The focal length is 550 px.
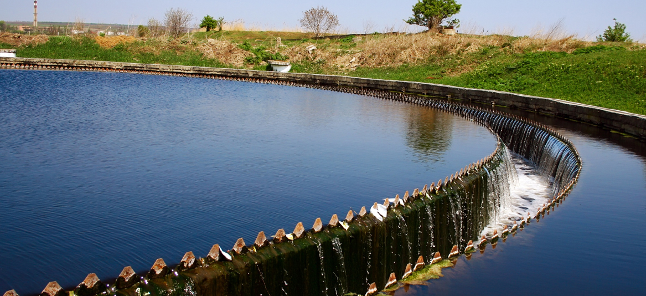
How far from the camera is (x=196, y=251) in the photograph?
21.7 feet

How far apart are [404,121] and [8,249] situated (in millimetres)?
14625

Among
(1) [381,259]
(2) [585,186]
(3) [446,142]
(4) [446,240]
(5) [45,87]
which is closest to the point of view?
(1) [381,259]

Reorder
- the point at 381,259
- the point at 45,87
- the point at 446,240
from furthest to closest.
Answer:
the point at 45,87, the point at 446,240, the point at 381,259

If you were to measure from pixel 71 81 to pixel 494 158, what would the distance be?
87.3 feet

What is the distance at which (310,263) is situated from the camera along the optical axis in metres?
5.79

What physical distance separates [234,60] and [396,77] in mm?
17289

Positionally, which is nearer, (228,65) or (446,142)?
(446,142)

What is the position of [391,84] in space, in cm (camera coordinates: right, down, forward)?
(422, -393, 3391)

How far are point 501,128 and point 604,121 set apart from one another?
3692 mm

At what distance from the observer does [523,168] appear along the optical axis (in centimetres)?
1585

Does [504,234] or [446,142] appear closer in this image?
[504,234]

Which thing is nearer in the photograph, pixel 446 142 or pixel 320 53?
pixel 446 142

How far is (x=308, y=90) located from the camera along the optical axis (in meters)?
32.8

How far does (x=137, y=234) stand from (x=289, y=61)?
41.5 meters

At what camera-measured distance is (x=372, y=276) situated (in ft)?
22.0

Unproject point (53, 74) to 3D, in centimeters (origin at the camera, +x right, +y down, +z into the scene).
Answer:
(-1775, -487, 3603)

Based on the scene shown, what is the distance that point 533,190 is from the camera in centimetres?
1342

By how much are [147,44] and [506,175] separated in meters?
46.5

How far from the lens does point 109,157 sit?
1127cm

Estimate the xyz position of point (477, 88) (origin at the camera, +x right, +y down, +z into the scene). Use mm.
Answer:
(8937, -3431, 31547)

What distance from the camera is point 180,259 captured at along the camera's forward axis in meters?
6.34

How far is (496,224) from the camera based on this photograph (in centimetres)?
1056
